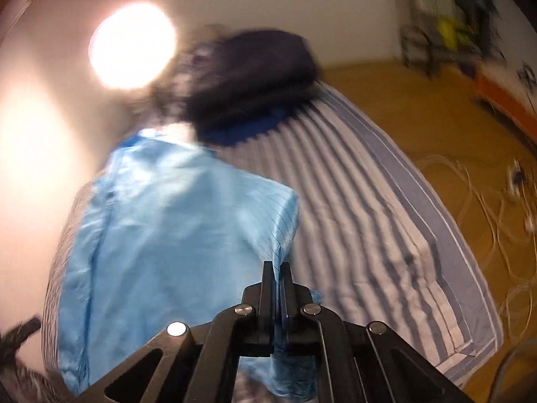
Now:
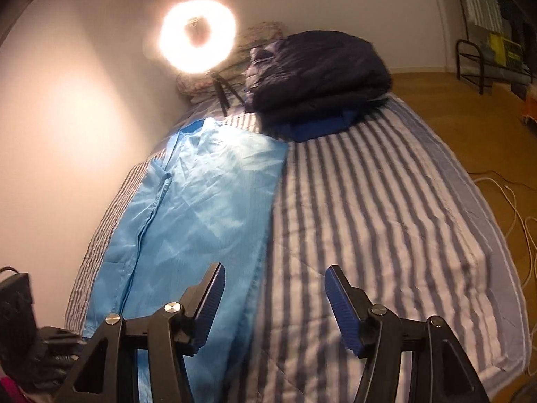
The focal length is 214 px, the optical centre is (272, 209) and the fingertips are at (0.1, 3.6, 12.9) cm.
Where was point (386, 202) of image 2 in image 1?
[319, 199]
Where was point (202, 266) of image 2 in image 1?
[153, 281]
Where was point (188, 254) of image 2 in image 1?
[139, 271]
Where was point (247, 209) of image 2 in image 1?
[184, 220]
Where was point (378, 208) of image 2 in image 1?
[311, 206]
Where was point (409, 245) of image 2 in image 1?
[345, 241]
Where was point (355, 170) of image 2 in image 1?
[284, 169]
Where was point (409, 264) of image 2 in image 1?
[346, 261]
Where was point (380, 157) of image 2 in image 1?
[311, 152]
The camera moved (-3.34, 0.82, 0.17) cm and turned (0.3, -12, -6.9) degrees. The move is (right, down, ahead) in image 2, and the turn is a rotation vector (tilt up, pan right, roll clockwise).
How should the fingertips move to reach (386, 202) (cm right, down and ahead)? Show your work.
Same point in image 1: (319, 199)
Lens distortion: too large to triangulate
Estimated depth ≈ 24.3 cm
Right of the camera ≈ 14.4 cm
Down from the camera ≈ -0.9 cm
From the fingertips = (right, down, depth) - fingertips = (14.4, -0.9, 24.3) - (0.1, 3.6, 12.9) = (14.3, -4.5, 11.4) cm
Between the fingers? no
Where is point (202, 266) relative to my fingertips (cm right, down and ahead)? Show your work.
Same point in image 1: (153, 281)
Lens distortion: too large to triangulate
Estimated depth ≈ 28.5 cm
Right of the camera ≈ -10.1 cm
Down from the camera ≈ 8.0 cm
From the fingertips = (right, down, depth) - fingertips = (-10.1, 8.0, 28.5) - (0.1, 3.6, 12.9) = (-10.2, 4.4, 15.6) cm
Between the fingers? no
